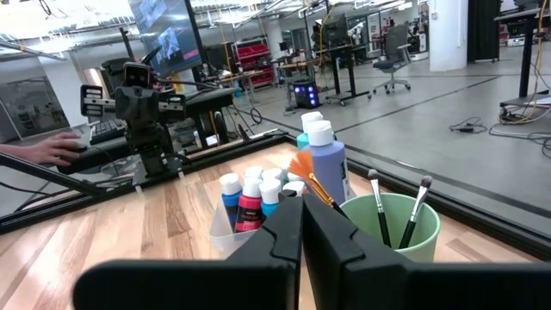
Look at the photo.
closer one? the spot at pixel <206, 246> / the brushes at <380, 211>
brushes at <380, 211>
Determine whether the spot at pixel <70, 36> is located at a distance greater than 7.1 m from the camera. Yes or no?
no
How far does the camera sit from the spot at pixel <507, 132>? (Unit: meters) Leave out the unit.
2.57
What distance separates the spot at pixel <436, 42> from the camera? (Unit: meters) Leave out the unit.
5.31
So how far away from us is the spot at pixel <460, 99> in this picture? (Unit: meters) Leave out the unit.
3.78
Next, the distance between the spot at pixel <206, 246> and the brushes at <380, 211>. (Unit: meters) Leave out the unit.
0.27
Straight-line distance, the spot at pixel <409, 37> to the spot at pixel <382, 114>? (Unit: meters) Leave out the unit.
2.92
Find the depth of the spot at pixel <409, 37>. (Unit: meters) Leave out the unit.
5.70
